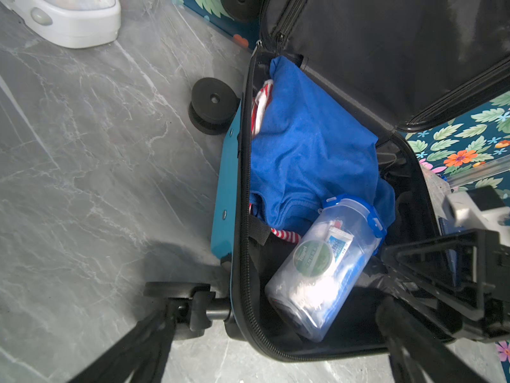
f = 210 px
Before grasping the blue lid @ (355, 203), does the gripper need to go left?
nope
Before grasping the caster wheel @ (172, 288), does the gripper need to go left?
yep
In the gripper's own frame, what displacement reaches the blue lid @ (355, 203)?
right by 3.3 inches, then down by 1.1 inches, then forward by 5.7 inches
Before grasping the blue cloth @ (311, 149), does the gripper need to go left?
nope
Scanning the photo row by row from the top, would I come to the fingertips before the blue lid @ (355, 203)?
nope
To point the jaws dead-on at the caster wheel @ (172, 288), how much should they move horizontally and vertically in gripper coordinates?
left by 3.8 inches, then down by 2.7 inches
